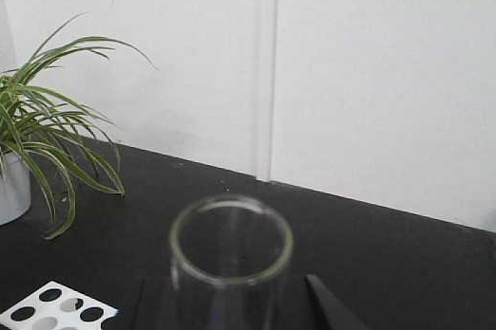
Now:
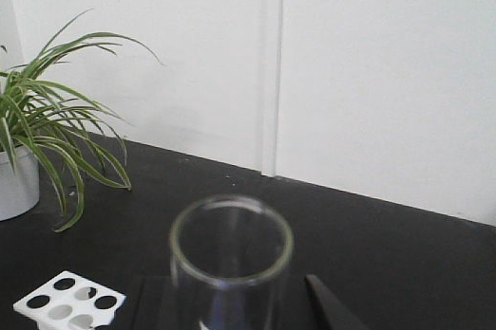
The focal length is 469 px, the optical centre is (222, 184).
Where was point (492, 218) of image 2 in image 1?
[489, 224]
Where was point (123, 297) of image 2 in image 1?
[109, 308]
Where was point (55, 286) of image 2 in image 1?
[41, 298]
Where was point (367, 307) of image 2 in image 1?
[362, 316]
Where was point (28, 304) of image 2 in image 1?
[13, 317]
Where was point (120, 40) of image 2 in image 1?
[113, 44]
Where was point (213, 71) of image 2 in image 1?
[207, 75]
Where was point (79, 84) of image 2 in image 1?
[71, 89]
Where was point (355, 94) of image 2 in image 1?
[350, 98]
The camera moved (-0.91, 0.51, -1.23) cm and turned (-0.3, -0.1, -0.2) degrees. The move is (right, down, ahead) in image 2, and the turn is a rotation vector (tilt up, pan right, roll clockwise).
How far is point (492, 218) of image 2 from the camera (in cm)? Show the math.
In image 1: (489, 224)
Lens distortion: small
With the camera's turn undone = (489, 224) rotated by (0.3, 0.1, 0.2) degrees = (490, 222)
Disparity in y = 222 − 218 = 4 px, too small to triangulate
Estimated depth ≈ 79.5 cm
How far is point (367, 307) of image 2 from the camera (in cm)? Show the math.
In image 1: (362, 316)
Lens distortion: small
With the camera's turn undone = (362, 316) rotated by (0.3, 0.1, 0.2) degrees = (362, 314)
Disparity in y = 314 − 307 = 7 px, too small to triangulate
Estimated depth ≈ 61.5 cm
